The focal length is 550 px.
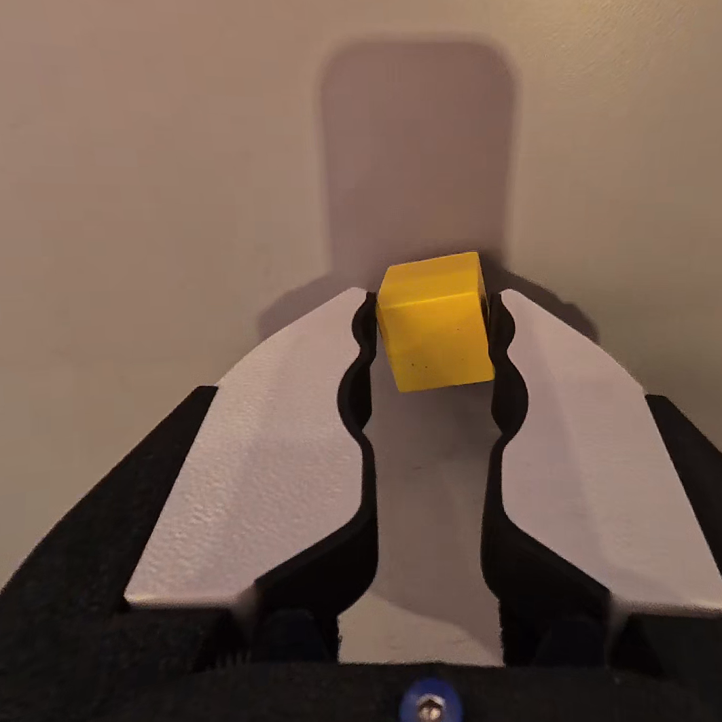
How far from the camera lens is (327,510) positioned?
7.5 centimetres

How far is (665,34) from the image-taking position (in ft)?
0.359

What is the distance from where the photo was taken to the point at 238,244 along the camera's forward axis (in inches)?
6.30

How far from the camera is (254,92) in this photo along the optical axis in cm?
13.7

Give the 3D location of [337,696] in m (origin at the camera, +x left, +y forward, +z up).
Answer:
(0.002, 0.053, -0.031)

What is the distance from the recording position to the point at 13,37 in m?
0.144

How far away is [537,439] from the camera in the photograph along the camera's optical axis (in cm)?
8.3

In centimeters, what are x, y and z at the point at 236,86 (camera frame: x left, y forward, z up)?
(2.9, 13.8, 6.8)

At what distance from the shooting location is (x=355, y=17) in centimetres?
12.3

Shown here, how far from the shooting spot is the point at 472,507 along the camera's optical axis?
193 mm

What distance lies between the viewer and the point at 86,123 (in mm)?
151
